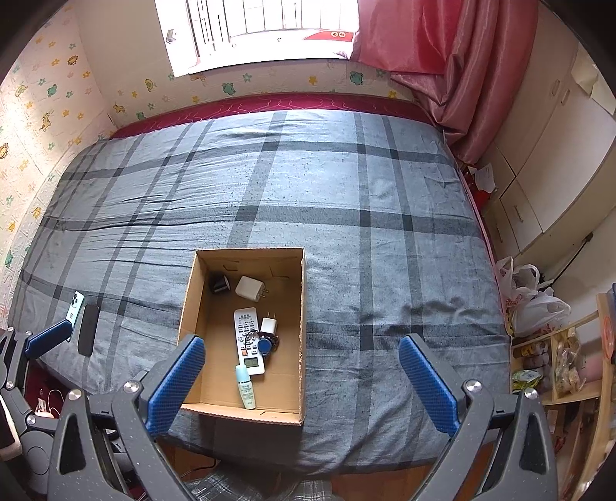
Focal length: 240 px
[INFO] point 216,408/point 388,86 farther from lens: Point 388,86.
[INFO] point 216,408 distance from point 292,237: 410 mm.
[INFO] Euclidean point 388,86–point 278,448: 1512 mm.
[INFO] point 264,378 camera distance: 417 mm.
[INFO] farther of point 200,380 and point 278,448: Point 200,380.
[INFO] point 333,415 to point 200,380 straight line: 273 mm.
